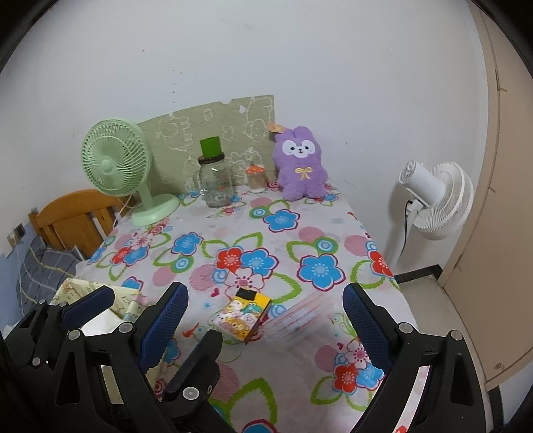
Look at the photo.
the purple plush rabbit est. width = 12.1 centimeters
foreground pick, the yellow cartoon tissue pack vs the white floor fan = the yellow cartoon tissue pack
distant one of the purple plush rabbit, the cream patterned fabric box = the purple plush rabbit
